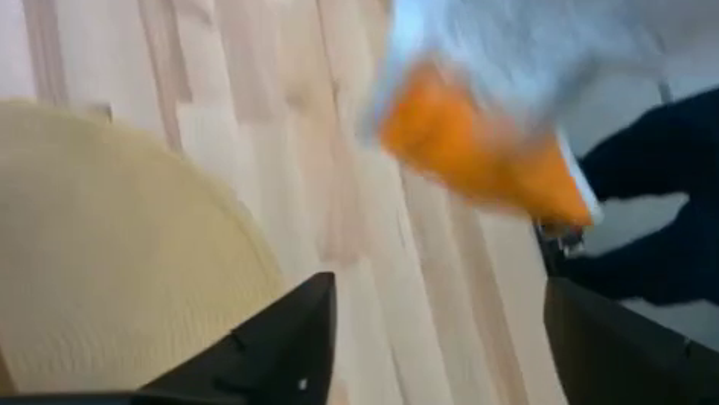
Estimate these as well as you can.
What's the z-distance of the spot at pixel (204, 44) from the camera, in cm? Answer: 41.3 centimeters
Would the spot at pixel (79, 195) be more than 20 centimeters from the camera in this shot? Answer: yep
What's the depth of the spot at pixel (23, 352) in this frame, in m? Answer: 0.317 meters
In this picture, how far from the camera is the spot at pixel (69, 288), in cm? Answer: 33.5 centimeters
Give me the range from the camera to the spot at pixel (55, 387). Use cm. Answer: 31.9 centimeters
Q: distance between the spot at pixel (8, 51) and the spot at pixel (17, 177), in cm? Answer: 9.1 centimeters
